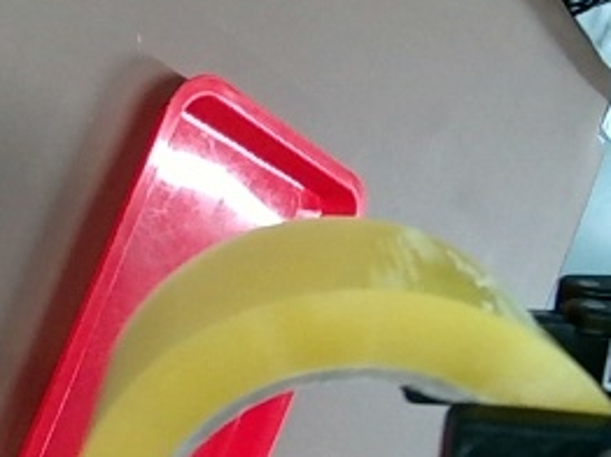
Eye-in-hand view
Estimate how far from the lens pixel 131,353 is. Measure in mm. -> approximately 224 millimeters
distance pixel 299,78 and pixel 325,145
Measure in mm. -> approximately 75 millimeters
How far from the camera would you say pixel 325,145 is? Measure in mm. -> approximately 791 millimeters
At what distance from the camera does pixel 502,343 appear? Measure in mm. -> approximately 217 millimeters
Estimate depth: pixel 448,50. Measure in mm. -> approximately 915 millimeters
